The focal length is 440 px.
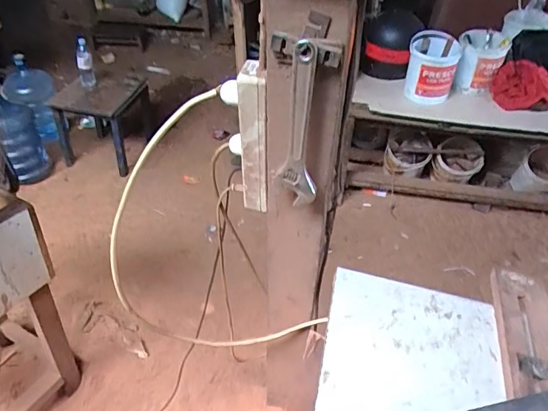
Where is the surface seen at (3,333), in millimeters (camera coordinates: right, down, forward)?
(-888, 421, 1428)

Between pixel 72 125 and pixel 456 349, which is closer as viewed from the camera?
pixel 456 349

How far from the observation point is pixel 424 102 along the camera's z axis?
5.099 ft

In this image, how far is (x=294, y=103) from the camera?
1.731ft

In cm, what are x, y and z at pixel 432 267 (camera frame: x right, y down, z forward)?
(62.7, 24.8, 177.6)

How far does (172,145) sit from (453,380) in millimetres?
1810

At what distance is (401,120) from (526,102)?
0.399 m

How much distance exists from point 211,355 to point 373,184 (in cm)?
96.5

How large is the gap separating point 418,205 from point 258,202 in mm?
1308

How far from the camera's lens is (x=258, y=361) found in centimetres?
136.7

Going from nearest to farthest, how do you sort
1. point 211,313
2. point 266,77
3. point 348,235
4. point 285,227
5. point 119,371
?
point 266,77 → point 285,227 → point 119,371 → point 211,313 → point 348,235

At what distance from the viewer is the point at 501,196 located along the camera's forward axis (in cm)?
178.0

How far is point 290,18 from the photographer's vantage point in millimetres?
476

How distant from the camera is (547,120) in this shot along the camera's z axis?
1559 millimetres

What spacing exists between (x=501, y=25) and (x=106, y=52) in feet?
6.639

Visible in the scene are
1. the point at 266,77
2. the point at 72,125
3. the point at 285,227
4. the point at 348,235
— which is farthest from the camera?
the point at 72,125

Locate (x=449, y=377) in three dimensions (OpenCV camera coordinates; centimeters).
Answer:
(23.7, 23.3, 60.7)

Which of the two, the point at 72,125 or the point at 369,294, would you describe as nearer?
the point at 369,294

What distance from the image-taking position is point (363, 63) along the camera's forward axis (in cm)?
150.2

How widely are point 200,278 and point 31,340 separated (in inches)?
23.69

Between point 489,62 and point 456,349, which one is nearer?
point 456,349

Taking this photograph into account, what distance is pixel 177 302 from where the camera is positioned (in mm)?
1648

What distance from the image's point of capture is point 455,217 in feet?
5.767
